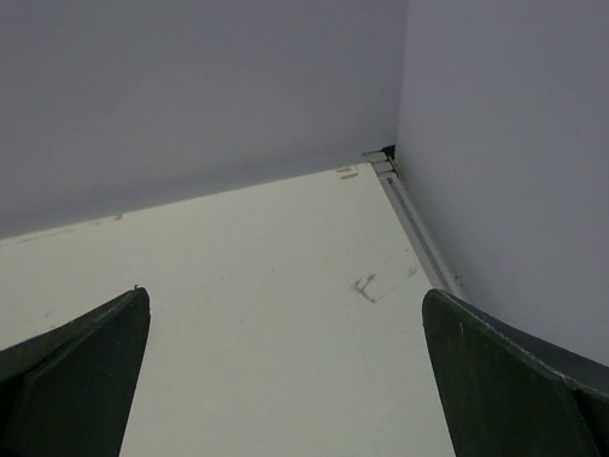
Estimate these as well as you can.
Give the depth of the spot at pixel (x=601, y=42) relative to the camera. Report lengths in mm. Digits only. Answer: 372
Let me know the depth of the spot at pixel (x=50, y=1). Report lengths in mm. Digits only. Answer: 595
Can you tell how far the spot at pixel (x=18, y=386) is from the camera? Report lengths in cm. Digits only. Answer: 8
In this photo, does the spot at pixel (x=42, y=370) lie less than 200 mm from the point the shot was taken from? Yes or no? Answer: Yes
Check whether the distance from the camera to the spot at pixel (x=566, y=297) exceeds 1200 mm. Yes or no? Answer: No
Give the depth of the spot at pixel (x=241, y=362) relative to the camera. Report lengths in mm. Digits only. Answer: 596
